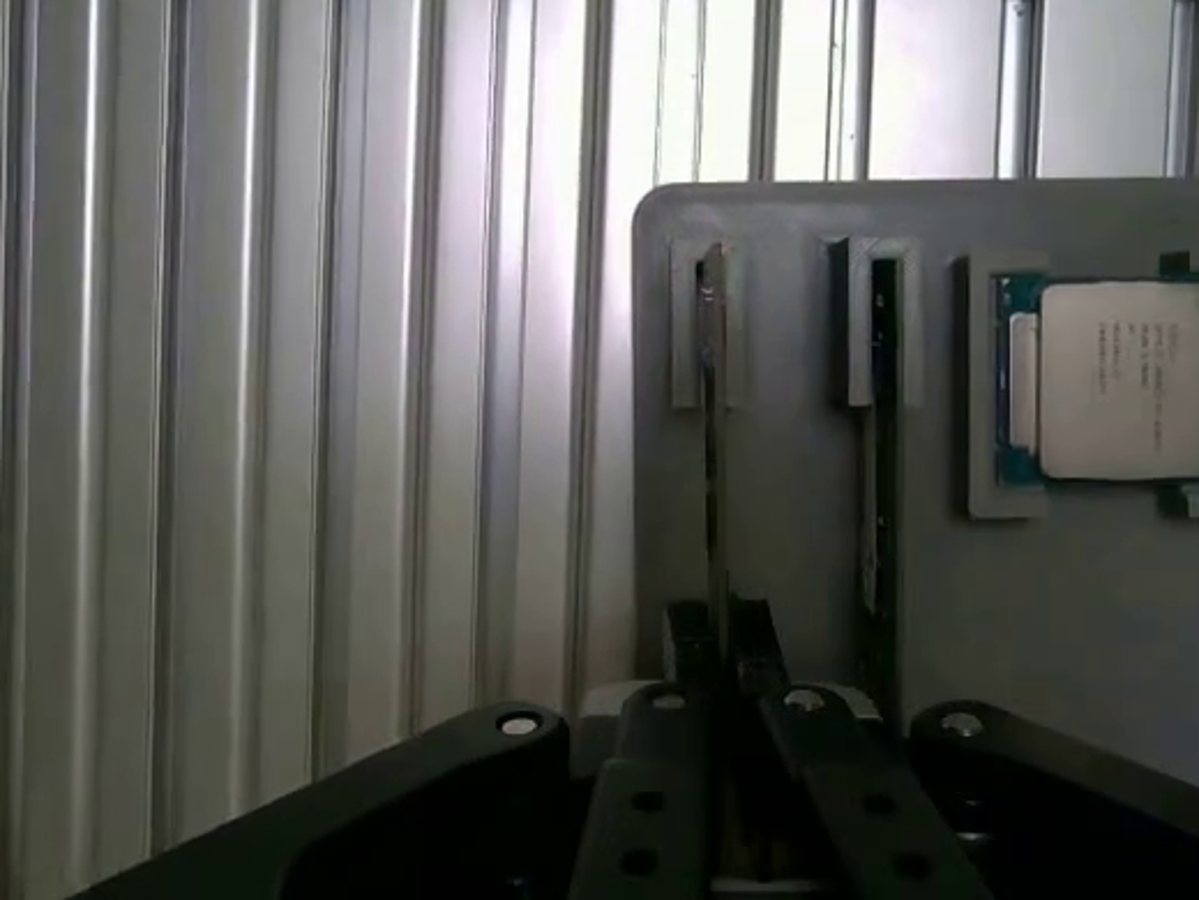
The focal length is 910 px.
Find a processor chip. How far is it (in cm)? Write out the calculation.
Location: (1121, 379)
Opposite edges: (1128, 282), (1128, 481)
Span in pixels = 481 − 282 = 199 px
Physical span ≈ 4.2 cm
Distance = focal length × physical span / span in pixels = 910 × 4.2 / 199 = 19.2 cm
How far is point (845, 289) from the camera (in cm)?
19.0
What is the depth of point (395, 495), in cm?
21.8
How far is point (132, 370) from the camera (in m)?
0.22
